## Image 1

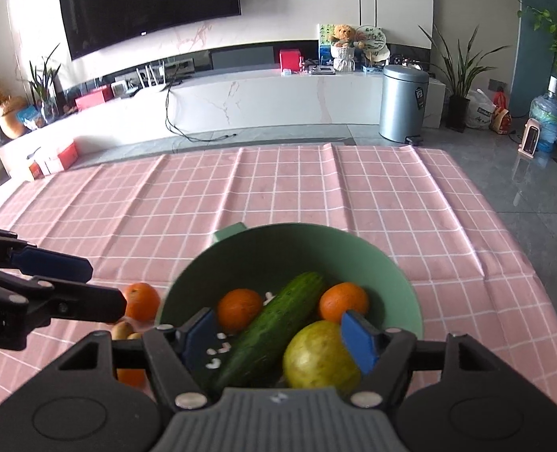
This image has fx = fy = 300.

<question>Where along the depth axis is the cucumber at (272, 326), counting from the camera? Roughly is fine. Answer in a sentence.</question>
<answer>The cucumber at (272, 326) lies at roughly 23 cm from the camera.</answer>
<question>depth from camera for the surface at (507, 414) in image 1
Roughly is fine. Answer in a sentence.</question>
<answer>Along the camera's viewing axis, the surface at (507, 414) in image 1 is 4 cm out.</answer>
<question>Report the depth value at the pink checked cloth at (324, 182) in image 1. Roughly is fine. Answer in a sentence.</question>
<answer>The depth of the pink checked cloth at (324, 182) in image 1 is 48 cm.</answer>
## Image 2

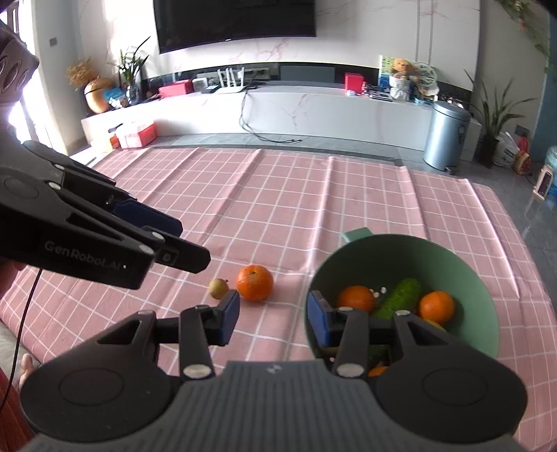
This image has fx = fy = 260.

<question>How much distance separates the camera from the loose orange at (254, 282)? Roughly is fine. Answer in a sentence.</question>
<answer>The distance between the lens and the loose orange at (254, 282) is 29 cm.</answer>
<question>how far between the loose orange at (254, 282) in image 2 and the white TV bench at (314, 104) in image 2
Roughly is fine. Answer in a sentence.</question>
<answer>The segment joining the loose orange at (254, 282) in image 2 and the white TV bench at (314, 104) in image 2 has a length of 156 cm.</answer>
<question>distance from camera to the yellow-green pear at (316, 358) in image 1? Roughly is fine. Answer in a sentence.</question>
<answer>The yellow-green pear at (316, 358) in image 1 appears at a camera distance of 20 cm.</answer>
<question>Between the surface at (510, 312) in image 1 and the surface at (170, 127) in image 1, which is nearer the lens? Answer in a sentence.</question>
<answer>Of the two, the surface at (170, 127) in image 1 and the surface at (510, 312) in image 1, the one nearest the camera is the surface at (510, 312) in image 1.</answer>
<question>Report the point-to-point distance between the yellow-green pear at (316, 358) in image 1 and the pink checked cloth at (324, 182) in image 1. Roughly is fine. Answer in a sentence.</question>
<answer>Between the yellow-green pear at (316, 358) in image 1 and the pink checked cloth at (324, 182) in image 1, the distance is 33 cm.</answer>
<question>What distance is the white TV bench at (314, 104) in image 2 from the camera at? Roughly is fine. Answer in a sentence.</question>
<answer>The distance from the camera to the white TV bench at (314, 104) in image 2 is 154 cm.</answer>
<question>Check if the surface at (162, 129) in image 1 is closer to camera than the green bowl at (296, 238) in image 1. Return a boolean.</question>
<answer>False</answer>
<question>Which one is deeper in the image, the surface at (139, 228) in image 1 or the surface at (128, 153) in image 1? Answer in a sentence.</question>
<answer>From the camera's viewpoint, the farther of the surface at (128, 153) in image 1 and the surface at (139, 228) in image 1 is the surface at (128, 153) in image 1.</answer>
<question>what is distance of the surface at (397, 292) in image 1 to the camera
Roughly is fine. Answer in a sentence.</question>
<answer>The camera depth at the surface at (397, 292) in image 1 is 23 cm.</answer>
